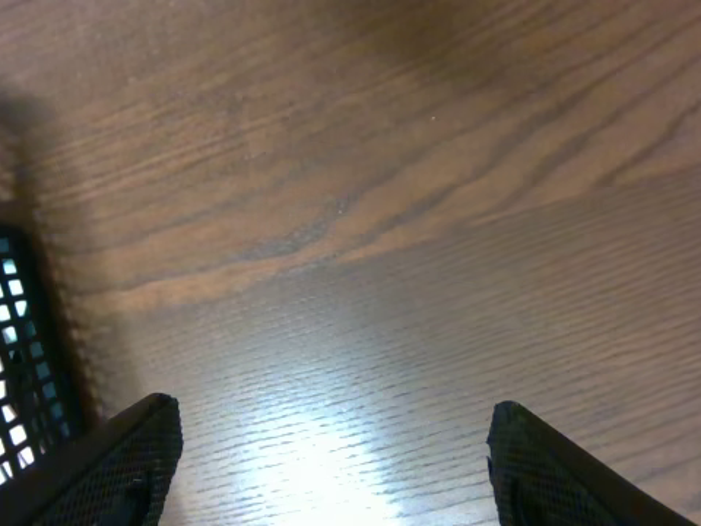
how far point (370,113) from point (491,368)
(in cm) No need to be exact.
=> Around 15 centimeters.
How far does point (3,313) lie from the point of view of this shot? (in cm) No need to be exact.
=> Around 24 centimeters.
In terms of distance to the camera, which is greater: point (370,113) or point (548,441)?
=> Point (370,113).
